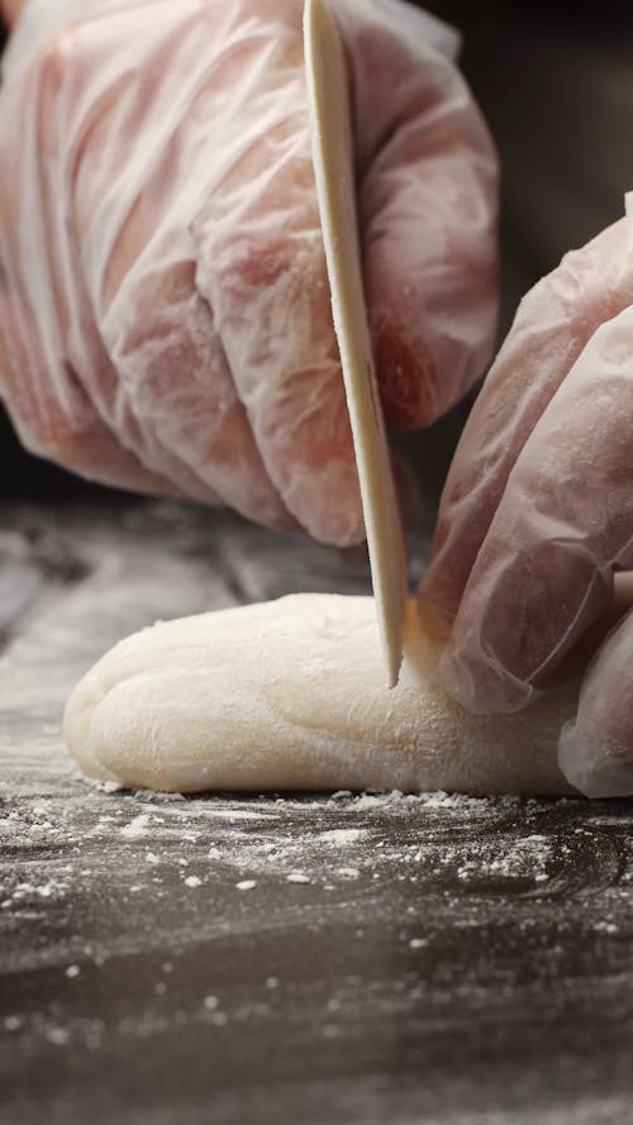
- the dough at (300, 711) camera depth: 37.4 cm
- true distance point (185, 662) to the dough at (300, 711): 2.8 cm
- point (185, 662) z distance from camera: 38.6 cm
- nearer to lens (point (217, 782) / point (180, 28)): Point (217, 782)
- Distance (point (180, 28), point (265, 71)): 2.8 cm
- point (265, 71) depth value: 43.3 cm
